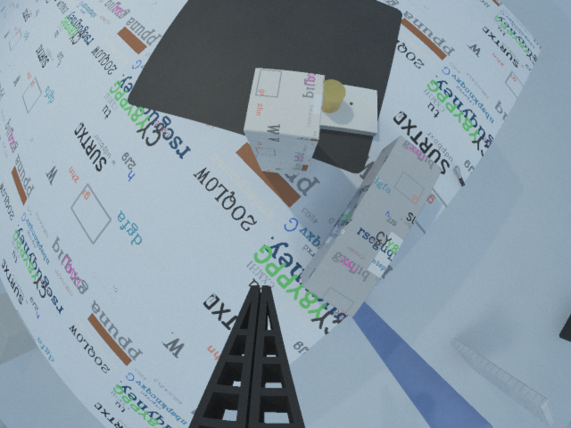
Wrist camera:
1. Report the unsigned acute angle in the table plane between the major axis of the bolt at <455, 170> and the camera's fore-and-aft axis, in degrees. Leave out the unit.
24
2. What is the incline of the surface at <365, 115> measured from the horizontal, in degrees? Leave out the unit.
0
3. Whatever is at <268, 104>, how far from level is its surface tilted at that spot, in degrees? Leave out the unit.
0
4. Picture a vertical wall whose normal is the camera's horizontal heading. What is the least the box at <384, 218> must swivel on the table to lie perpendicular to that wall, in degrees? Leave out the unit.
36
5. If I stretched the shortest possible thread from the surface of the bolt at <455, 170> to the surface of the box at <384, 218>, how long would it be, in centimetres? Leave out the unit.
5.2
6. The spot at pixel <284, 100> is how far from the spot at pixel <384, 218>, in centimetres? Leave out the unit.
13.8
